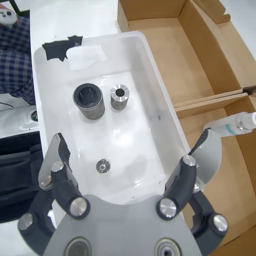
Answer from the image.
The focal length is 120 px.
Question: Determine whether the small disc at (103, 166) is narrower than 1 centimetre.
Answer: no

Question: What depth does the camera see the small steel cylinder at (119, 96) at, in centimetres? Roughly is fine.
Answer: Maybe 25 centimetres.

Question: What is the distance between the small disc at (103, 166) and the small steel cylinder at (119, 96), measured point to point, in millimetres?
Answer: Just about 142 millimetres.

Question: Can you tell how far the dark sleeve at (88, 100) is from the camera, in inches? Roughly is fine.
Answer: About 10 inches from the camera.

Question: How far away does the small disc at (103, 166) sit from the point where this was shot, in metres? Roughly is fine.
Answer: The depth is 0.20 metres.

